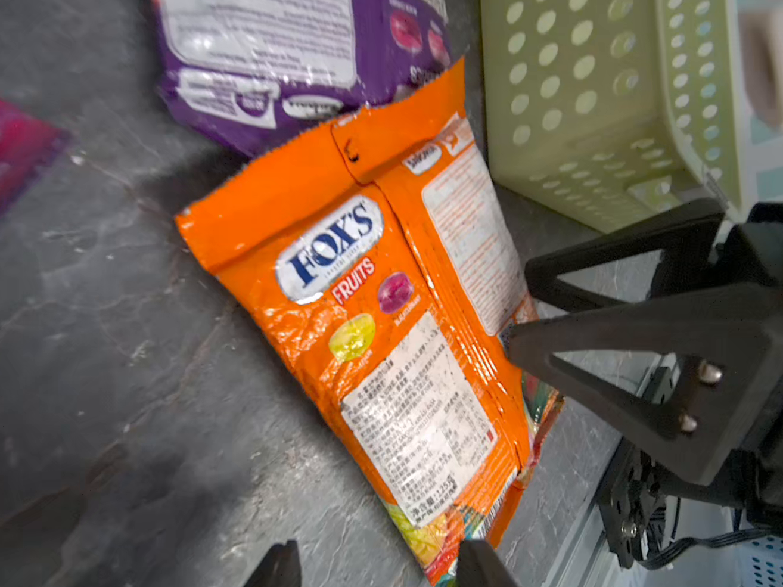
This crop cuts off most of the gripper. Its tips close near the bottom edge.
**Question:** Which way to the purple bag at pixel column 272, row 62 from the tool tip, left or right?
**Answer:** left

**Question:** Give me the fingertip distance to the basket at pixel column 610, row 87. Round it.
**Answer:** 19 cm

**Question:** Looking down the gripper's axis, how far ahead of the tips is the purple bag at pixel column 272, row 62? Round it.
**Answer:** 8 cm

**Question:** My fingers need to get to the orange candy bag at pixel column 356, row 241. Left or right, up or down, forward or back, by how much each? Round it.
**Answer:** left 0 cm, up 6 cm and forward 7 cm

